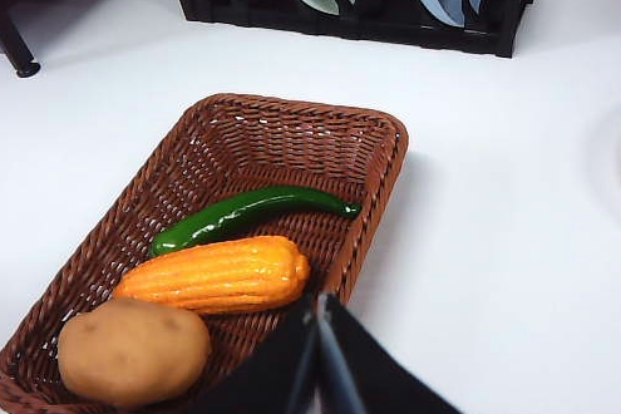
The overall length of the ribbed orange-yellow corn cob at column 251, row 274 works out to 0.13 meters.
A ruler laid along the tan rounded potato at column 131, row 353 would read about 0.09 meters.
The width across the tan rounded potato at column 131, row 353 works out to 0.06 meters.
The physical width of the ribbed orange-yellow corn cob at column 251, row 274 comes out to 0.05 meters.
The picture puts the dark green cucumber at column 235, row 213 at a depth of 0.42 meters.
Given the ribbed orange-yellow corn cob at column 251, row 274 and the shallow reddish-brown woven wicker basket at column 235, row 144, the farther one from the lens is the shallow reddish-brown woven wicker basket.
